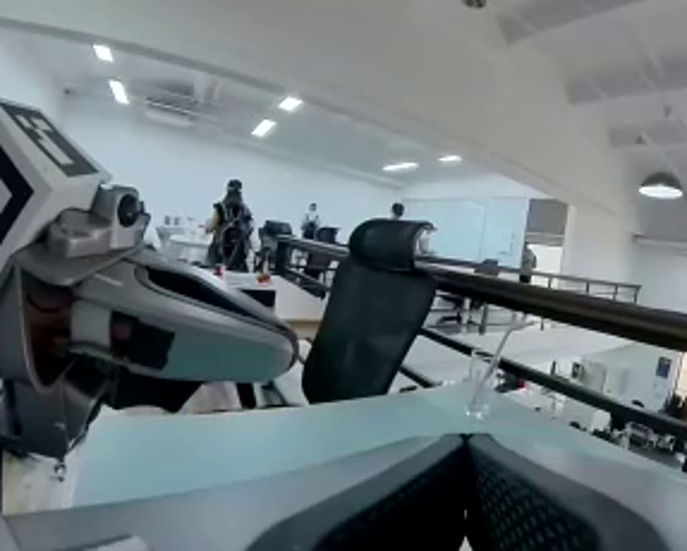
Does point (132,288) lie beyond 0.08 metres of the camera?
yes
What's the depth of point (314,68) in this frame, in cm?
301.2 centimetres
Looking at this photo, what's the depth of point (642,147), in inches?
165.6 inches
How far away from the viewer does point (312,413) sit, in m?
0.679 metres
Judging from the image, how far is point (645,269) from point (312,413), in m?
7.128 metres
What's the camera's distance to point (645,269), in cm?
510.5 centimetres
